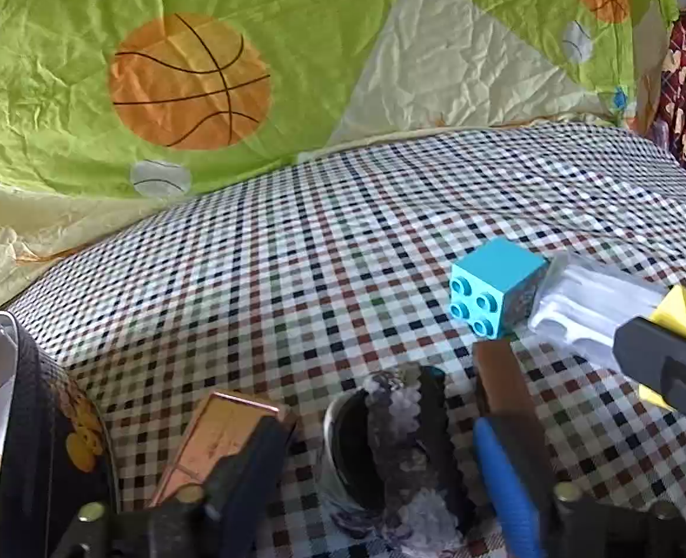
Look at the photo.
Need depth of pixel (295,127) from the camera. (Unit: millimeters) 356 millimeters
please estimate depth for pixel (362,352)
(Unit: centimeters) 17.0 centimeters
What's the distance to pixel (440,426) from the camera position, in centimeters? 10.5 centimeters
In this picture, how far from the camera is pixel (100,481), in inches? 4.6 inches
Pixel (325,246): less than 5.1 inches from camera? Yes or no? no
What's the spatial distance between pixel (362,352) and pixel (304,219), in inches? 5.9 inches
